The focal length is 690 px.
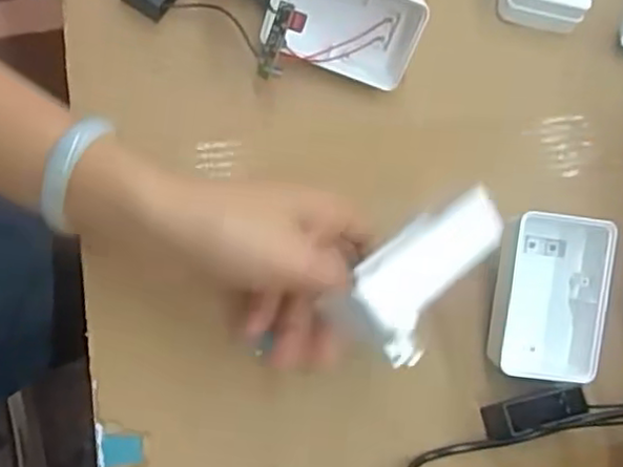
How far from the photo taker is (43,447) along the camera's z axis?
100.4cm

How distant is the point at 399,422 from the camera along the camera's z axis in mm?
376

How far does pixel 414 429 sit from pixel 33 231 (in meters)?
0.305

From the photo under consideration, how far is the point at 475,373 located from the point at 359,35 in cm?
21.6

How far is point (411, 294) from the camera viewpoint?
318 millimetres

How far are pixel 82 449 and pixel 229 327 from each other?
77.8 centimetres

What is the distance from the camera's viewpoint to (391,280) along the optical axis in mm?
315

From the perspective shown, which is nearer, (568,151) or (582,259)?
(582,259)

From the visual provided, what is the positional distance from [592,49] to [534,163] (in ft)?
0.337

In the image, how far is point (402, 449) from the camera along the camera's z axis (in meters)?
0.373

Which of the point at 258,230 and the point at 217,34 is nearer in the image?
the point at 258,230

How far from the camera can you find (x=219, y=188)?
12.74 inches

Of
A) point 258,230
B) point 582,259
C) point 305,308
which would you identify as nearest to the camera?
point 258,230

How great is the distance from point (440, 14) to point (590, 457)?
29.1cm

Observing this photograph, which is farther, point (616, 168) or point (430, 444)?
point (616, 168)

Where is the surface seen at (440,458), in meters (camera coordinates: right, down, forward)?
(0.070, 0.122, 0.375)

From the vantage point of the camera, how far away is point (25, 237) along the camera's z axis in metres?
0.491

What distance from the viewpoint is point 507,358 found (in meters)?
0.383

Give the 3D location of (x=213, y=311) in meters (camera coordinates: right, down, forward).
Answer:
(-0.051, 0.041, 0.355)

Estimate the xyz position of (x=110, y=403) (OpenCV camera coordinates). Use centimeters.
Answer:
(-10.6, 9.0, 35.3)

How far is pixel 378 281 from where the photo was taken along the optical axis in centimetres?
31.4

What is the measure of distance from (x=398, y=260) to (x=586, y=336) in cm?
14.5

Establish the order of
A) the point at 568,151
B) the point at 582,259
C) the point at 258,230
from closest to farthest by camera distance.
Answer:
1. the point at 258,230
2. the point at 582,259
3. the point at 568,151
